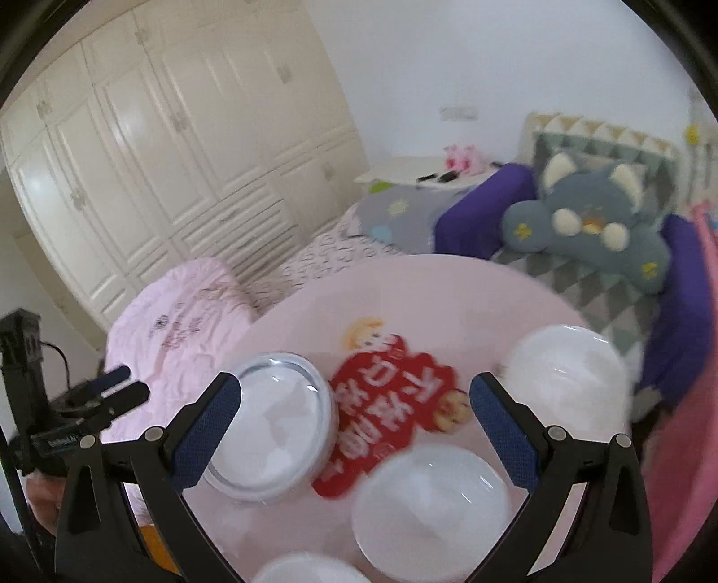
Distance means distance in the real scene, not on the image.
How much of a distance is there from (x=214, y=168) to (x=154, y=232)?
0.547 metres

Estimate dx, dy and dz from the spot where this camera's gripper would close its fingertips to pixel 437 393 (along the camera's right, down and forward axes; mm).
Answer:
(90, 70, 149)

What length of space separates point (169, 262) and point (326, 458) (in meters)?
1.676

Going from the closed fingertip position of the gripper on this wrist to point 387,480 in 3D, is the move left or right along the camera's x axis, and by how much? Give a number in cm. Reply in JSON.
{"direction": "right", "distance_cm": 2.7}

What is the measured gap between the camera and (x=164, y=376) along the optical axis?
0.662m

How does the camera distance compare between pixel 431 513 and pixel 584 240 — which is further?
pixel 584 240

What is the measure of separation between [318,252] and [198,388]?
101.2 centimetres

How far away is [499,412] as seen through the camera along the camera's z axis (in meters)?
0.078

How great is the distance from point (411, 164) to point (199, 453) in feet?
5.777

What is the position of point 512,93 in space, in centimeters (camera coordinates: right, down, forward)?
(75.0, -95.5, 87.4)

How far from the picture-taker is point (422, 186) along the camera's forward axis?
1240mm

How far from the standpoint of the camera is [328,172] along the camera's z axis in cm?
186.9

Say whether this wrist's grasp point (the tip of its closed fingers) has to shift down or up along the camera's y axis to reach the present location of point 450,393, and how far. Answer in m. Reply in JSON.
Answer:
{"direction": "down", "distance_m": 0.069}

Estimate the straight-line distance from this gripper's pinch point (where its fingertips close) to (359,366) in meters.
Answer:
0.220

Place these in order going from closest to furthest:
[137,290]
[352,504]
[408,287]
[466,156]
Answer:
[352,504], [408,287], [466,156], [137,290]

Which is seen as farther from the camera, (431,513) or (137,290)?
(137,290)

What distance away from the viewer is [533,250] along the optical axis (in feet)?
2.506

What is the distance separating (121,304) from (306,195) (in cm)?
147.4

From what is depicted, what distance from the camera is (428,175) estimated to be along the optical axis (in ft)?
4.371

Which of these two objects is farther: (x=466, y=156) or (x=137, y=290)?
(x=137, y=290)

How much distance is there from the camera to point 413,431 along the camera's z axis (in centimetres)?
25.5

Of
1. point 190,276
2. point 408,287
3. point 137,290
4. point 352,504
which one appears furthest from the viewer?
point 137,290

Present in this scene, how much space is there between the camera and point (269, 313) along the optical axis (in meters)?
0.488

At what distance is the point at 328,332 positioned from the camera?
1.335 ft

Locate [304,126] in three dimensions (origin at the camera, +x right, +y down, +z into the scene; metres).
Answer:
(-0.336, -1.179, 1.638)

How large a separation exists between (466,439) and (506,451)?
0.191m

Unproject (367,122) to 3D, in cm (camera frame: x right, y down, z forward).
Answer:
(10.0, -125.9, 171.7)
